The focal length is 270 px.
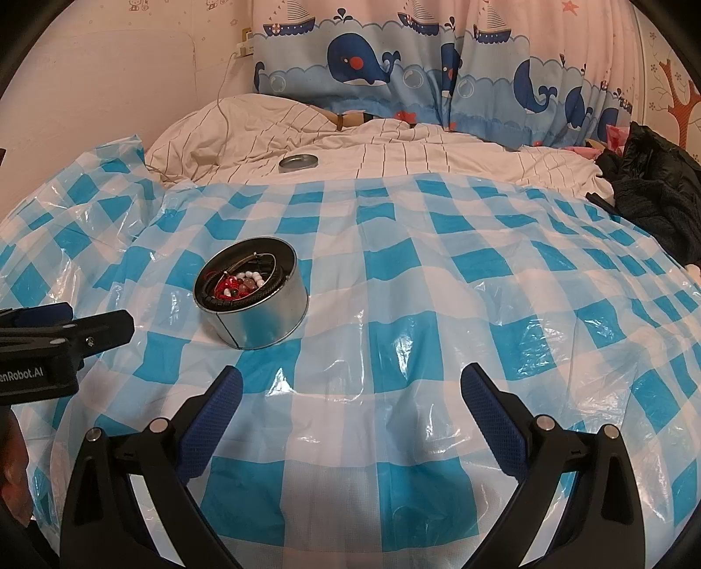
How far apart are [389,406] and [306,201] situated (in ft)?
1.16

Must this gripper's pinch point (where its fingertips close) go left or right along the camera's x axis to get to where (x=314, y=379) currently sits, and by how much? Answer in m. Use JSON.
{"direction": "left", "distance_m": 0.027}

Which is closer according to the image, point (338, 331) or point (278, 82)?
point (338, 331)

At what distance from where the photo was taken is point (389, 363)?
18.2 centimetres

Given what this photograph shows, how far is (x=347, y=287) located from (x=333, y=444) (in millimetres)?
143

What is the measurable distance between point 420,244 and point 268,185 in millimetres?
359

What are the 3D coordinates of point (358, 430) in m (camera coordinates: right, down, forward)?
(0.004, 0.085, 0.153)

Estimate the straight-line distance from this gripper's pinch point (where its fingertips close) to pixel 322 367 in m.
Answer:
0.06

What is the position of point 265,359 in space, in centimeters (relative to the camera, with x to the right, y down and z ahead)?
(-6.7, 5.1, 19.6)

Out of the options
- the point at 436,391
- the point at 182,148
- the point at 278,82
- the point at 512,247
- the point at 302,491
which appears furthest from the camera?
the point at 278,82

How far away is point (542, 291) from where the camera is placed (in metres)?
0.22

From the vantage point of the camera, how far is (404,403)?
0.16 meters

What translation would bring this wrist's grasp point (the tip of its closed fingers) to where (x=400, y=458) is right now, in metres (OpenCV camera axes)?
(0.027, 0.058, 0.003)

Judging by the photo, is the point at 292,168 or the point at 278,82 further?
the point at 278,82

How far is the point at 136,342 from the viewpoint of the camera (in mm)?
204

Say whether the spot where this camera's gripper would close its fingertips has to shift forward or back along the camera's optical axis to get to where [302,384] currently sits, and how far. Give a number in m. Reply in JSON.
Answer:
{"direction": "forward", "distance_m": 0.048}

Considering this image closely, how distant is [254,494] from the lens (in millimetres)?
114

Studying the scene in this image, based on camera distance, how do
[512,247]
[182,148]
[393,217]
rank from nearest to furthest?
[512,247] < [393,217] < [182,148]

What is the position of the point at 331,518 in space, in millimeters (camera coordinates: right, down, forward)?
(-10, 115, 102)

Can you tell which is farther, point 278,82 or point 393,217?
point 278,82

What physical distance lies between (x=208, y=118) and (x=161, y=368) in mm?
804

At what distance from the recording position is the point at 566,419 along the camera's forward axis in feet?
0.44

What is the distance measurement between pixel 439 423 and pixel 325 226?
27.4cm

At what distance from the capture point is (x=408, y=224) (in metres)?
0.33

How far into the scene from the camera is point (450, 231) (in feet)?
1.09

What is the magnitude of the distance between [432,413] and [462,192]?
39.8 centimetres

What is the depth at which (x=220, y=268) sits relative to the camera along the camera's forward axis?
234 mm
